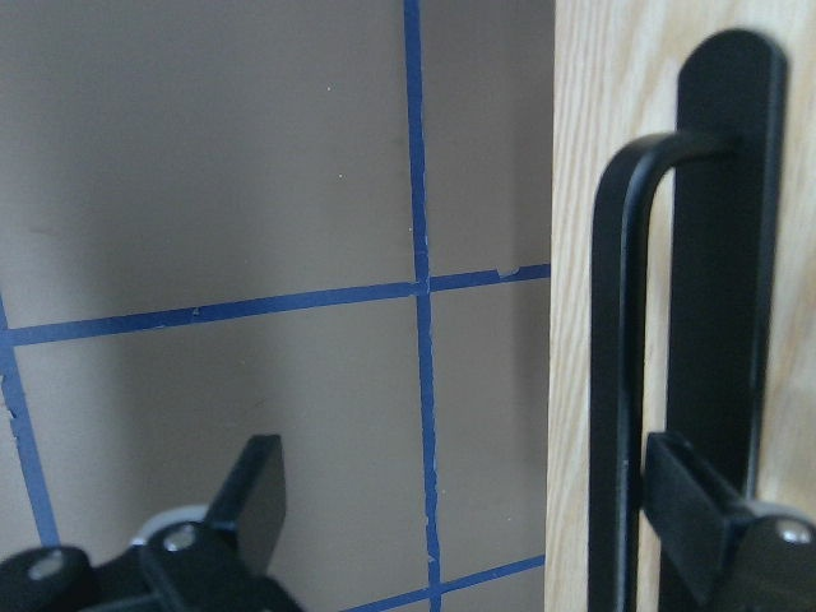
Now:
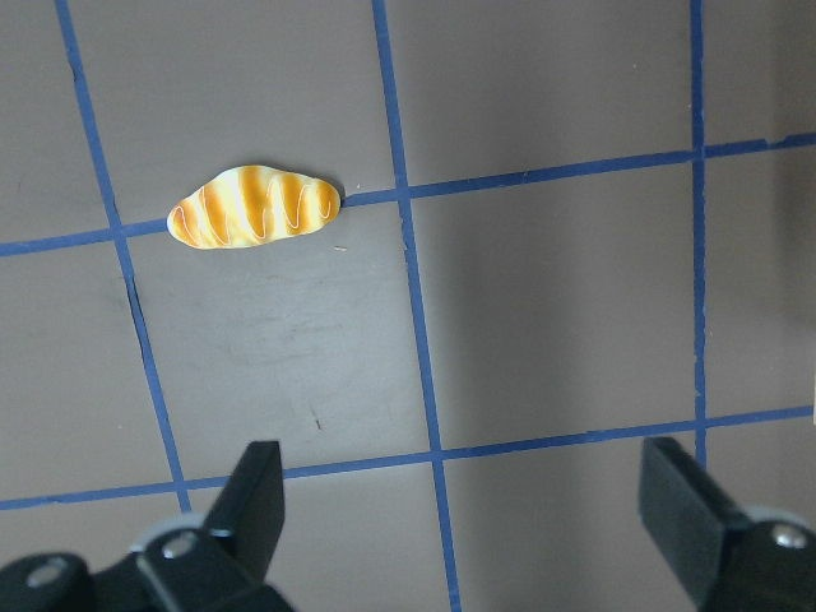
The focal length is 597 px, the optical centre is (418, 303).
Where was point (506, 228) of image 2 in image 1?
[172, 382]
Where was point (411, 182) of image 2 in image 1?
[15, 325]
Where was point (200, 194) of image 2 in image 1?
out of view
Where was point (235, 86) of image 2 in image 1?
out of view
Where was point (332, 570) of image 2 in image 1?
out of view
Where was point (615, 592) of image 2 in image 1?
out of view
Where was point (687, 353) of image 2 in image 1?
[418, 515]
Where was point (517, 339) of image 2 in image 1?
hidden
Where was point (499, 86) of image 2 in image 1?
[149, 191]
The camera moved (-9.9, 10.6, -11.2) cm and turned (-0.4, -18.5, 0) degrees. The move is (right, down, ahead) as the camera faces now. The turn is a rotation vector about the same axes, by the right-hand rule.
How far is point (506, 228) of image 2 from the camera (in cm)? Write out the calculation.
Same point in image 1: (172, 382)
Lens distortion: small
With the camera's turn undone = (172, 382) rotated by (0.4, 18.5, 0) degrees = (377, 372)
Shift in y = 372 − 228 = 144 px
Pixels from centre = 372 − 303 = 69 px
Depth = (focal length × move down − pixels from centre × move ahead) ÷ shift = (597 × 10.6 − 69 × (-11.2)) ÷ 144 = (6328.2 − (-772.8)) ÷ 144 = 7101 ÷ 144 = 49.3 cm
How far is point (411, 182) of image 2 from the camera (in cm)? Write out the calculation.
Same point in image 1: (15, 325)
Lens distortion: small
With the camera's turn undone = (15, 325) rotated by (0.4, 18.5, 0) degrees = (252, 318)
Shift in x = 252 − 411 = -159 px
Pixels from centre = 252 − 418 = -166 px
Depth = (focal length × move right − pixels from centre × move ahead) ÷ shift = (597 × (-9.9) − (-166) × (-11.2)) ÷ (-159) = (-5910.3 − 1859.2) ÷ (-159) = -7769.5 ÷ (-159) = 48.9 cm
